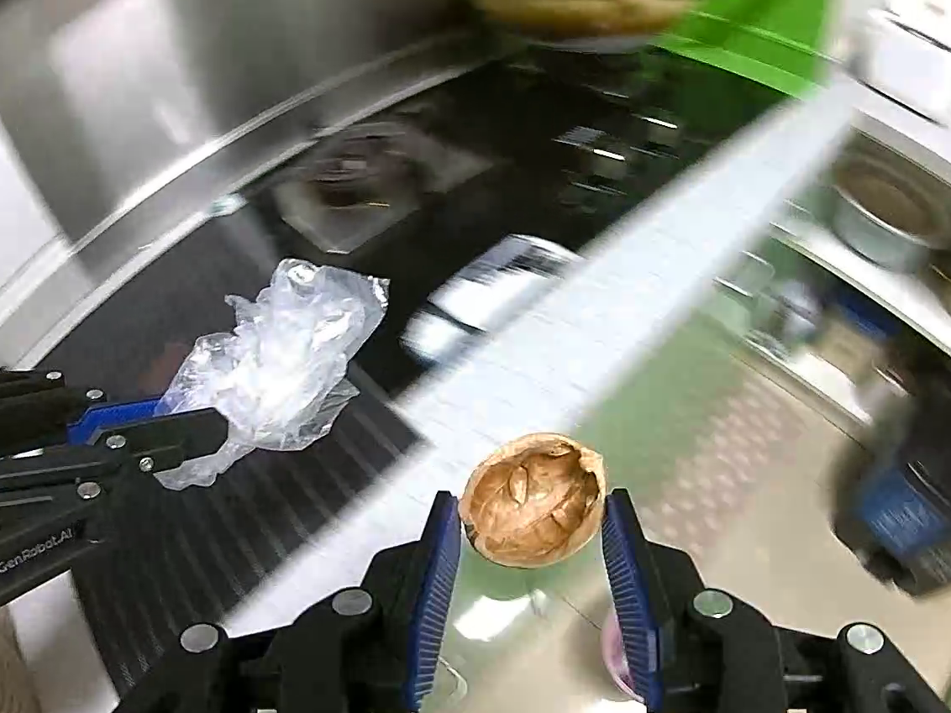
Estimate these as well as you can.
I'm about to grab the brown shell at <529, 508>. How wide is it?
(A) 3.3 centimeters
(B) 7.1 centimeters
A
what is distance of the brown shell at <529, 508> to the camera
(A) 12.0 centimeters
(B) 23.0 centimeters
A
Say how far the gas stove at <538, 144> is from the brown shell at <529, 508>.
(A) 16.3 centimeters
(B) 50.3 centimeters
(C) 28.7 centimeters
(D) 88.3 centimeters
B
